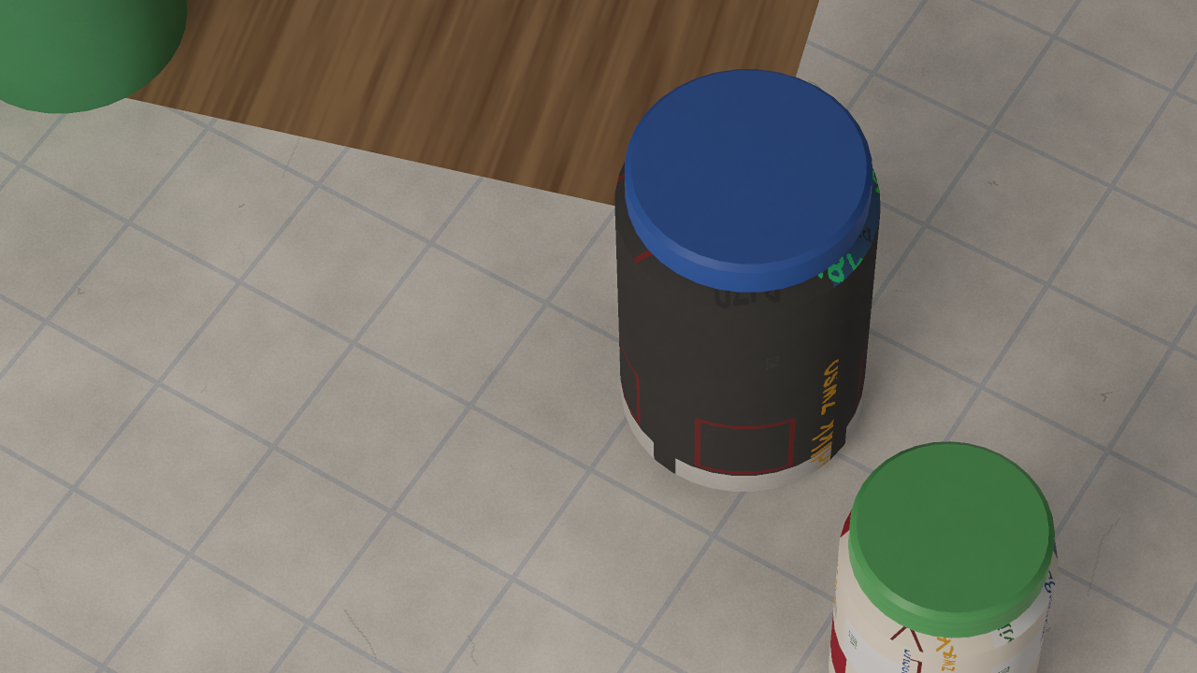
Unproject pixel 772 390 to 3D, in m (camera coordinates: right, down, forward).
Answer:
(0.057, 0.017, 1.039)

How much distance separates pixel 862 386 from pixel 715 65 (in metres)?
0.163

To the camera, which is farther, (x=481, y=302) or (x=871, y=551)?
(x=481, y=302)

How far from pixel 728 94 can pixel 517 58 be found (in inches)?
7.87

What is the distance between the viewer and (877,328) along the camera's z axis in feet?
3.726

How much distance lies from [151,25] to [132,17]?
0.048 feet

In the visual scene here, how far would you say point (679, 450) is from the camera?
108.4 cm

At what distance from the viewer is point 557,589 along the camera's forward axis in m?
1.084

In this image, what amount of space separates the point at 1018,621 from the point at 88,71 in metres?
0.416

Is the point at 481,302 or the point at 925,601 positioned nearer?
the point at 925,601

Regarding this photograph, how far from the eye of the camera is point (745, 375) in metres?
1.030

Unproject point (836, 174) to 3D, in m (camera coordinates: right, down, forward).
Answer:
(0.074, -0.051, 1.000)

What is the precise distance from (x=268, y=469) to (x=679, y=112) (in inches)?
8.14

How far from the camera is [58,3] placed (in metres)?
1.138

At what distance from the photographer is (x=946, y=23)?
47.49 inches

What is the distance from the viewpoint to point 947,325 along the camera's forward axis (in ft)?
3.726

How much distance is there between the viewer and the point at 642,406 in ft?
3.547

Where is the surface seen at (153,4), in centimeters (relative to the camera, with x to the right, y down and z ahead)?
(-16.3, -12.2, 117.3)

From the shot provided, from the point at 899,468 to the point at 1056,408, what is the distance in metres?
0.148

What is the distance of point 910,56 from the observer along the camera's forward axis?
1.199 m
